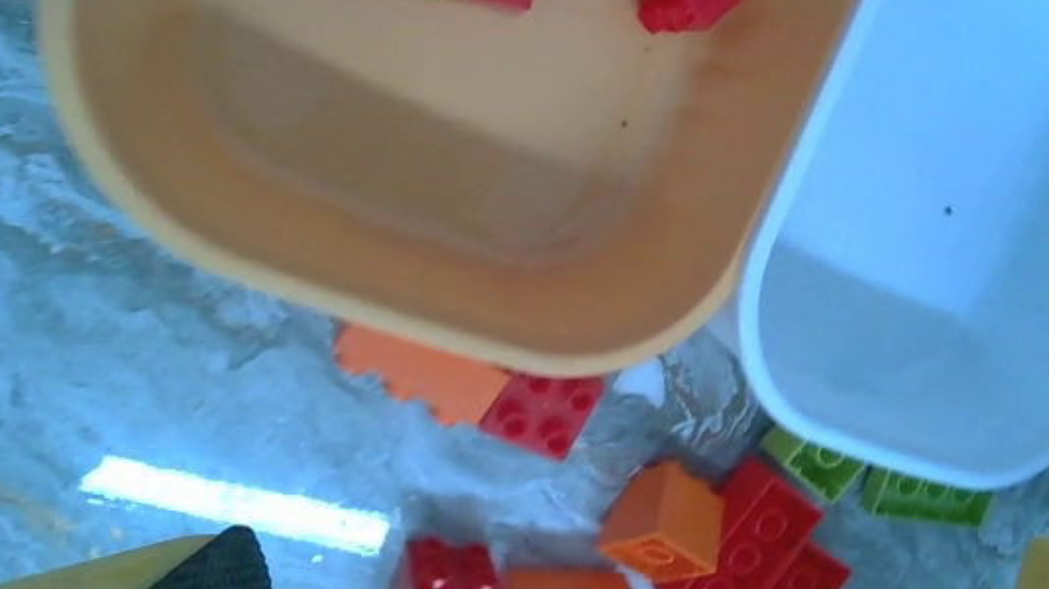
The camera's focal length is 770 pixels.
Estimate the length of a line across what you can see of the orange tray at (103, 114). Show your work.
Physical size ≈ 16.7 cm
Edge pixels: (54, 98), (810, 98)
Size in pixels = 810 - 54 = 756 px
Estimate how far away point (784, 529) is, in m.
0.29
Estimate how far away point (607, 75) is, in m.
0.24
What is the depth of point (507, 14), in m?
0.23
